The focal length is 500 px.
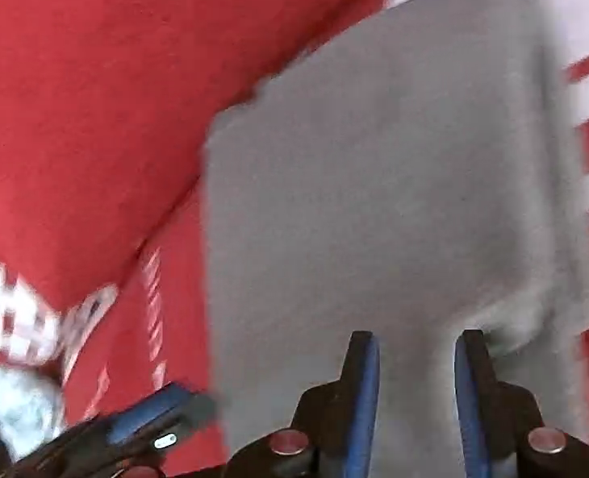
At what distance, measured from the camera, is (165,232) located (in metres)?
0.570

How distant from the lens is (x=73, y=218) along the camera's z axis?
50.0cm

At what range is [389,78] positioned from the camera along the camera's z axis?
247 mm

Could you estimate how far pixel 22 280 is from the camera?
62.1 centimetres

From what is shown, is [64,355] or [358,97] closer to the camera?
[358,97]

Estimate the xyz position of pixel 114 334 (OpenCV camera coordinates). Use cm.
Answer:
(-26.8, 13.6, 68.9)

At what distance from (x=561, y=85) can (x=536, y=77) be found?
1.5cm

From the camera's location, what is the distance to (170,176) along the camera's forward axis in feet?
1.580

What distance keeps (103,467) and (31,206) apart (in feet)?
1.062

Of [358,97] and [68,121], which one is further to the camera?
[68,121]

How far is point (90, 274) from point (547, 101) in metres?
0.580

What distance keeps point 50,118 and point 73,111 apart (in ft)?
0.078

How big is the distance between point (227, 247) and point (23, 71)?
0.209 metres

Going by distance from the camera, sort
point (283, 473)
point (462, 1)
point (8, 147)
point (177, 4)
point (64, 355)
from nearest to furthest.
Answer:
point (283, 473) → point (462, 1) → point (177, 4) → point (8, 147) → point (64, 355)

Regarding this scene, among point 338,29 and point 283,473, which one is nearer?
point 283,473

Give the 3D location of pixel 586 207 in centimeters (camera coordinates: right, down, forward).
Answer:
(12.2, -1.3, 18.4)

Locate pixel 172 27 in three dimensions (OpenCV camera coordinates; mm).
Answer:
(-90, -141, 313)

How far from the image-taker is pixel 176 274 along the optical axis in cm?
53.1

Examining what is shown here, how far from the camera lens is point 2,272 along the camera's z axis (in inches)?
23.99

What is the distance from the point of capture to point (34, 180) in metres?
0.438

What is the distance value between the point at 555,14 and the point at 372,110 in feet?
0.360

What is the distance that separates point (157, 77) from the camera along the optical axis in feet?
1.164

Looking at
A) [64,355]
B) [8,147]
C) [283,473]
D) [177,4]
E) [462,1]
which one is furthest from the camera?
[64,355]
